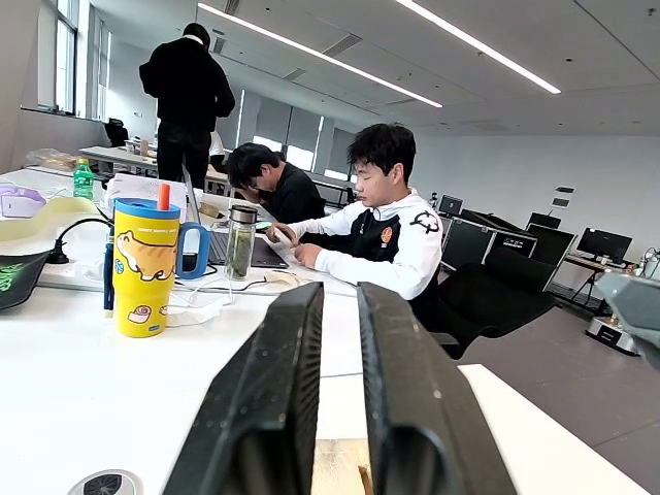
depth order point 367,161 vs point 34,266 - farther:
Point 367,161
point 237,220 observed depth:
752 millimetres
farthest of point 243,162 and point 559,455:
Point 243,162
